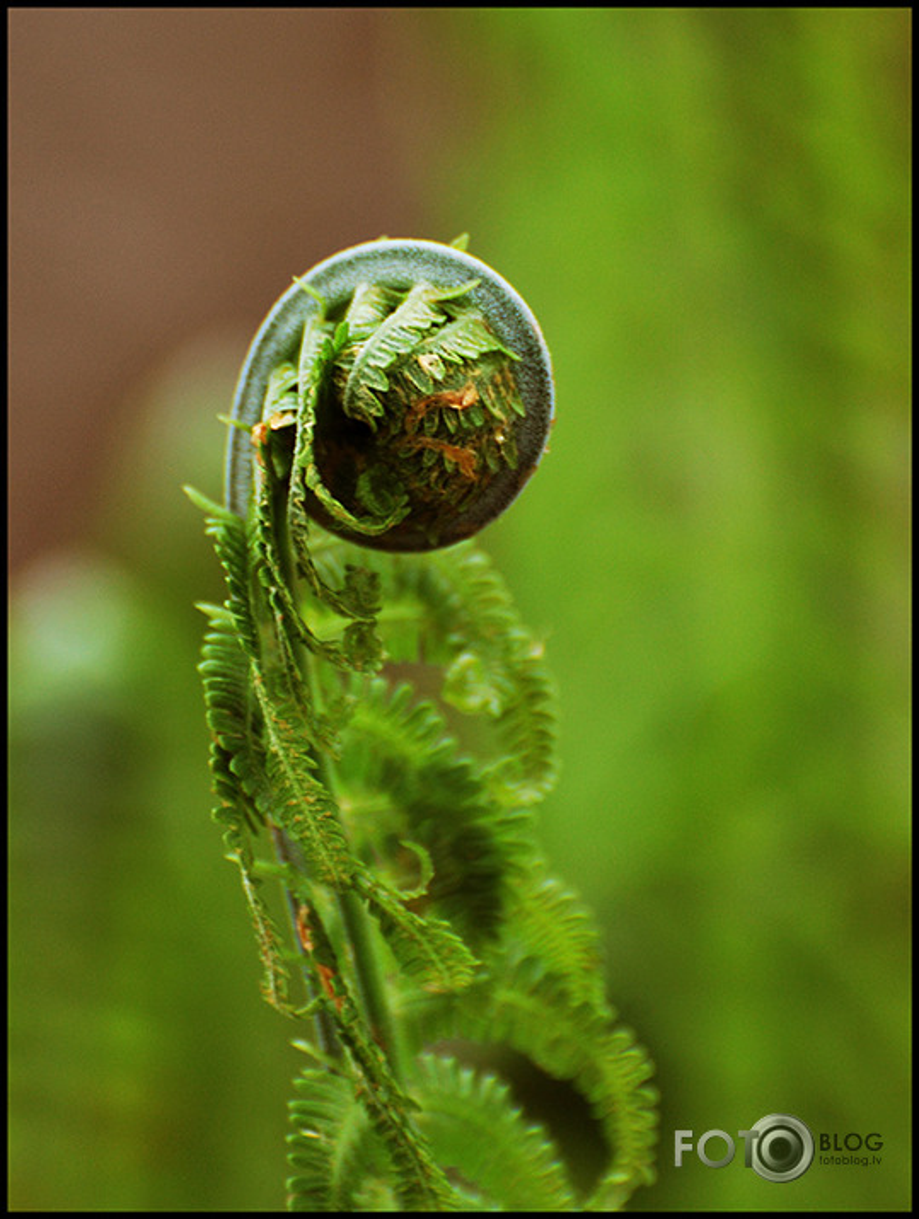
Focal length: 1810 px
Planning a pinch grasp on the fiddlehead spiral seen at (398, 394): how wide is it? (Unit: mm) Around 34 millimetres.
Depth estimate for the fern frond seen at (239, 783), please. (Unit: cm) Around 19.4 centimetres.
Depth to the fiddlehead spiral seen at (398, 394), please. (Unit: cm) Around 19.4 centimetres.
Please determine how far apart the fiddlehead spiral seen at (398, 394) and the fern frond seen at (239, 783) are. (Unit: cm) Around 4.5 centimetres.
